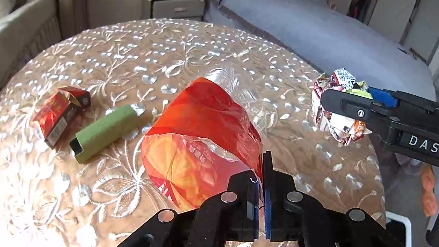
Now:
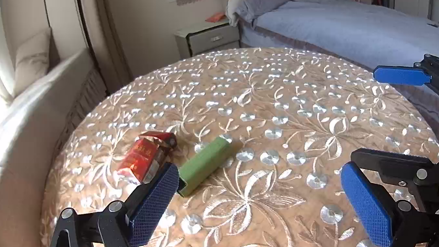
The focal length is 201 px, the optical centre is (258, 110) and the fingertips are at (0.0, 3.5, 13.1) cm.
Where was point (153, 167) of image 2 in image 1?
[60, 125]
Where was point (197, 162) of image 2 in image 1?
[97, 128]
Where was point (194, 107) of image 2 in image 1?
[122, 70]
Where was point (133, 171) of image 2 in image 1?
[40, 125]
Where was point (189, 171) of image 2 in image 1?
[87, 136]
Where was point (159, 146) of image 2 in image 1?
[71, 103]
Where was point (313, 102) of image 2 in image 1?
[246, 89]
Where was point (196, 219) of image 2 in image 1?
[86, 190]
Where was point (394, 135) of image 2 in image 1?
[328, 144]
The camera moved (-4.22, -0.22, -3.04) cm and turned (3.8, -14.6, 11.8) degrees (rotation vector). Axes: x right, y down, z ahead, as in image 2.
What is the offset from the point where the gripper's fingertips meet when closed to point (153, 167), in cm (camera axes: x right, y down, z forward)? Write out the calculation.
Match in image 1: (60, 125)
Lens distortion: too large to triangulate
Estimated depth ≈ 22.5 cm
Right of the camera ≈ -13.5 cm
Down from the camera ≈ 7.3 cm
Offset = (right, down, depth) − fingertips = (-13.5, 7.3, 22.5) − (0.0, 3.5, 13.1) = (-13.5, 3.8, 9.4) cm
Is that point where the fingertips would close? no
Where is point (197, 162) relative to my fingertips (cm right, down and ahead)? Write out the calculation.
Match in image 1: (97, 128)
Lens distortion: too large to triangulate
Estimated depth ≈ 22.4 cm
Right of the camera ≈ -7.2 cm
Down from the camera ≈ 6.1 cm
Offset = (right, down, depth) − fingertips = (-7.2, 6.1, 22.4) − (0.0, 3.5, 13.1) = (-7.2, 2.6, 9.3) cm
Is that point where the fingertips would close? no
